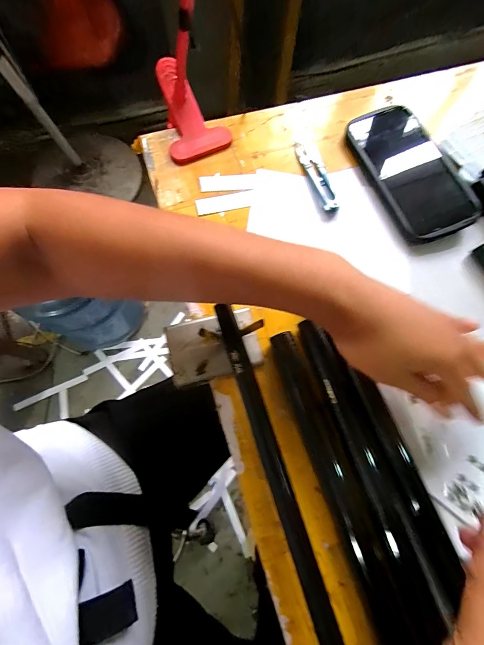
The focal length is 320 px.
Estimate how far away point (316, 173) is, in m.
0.346
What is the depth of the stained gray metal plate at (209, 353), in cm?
29.2
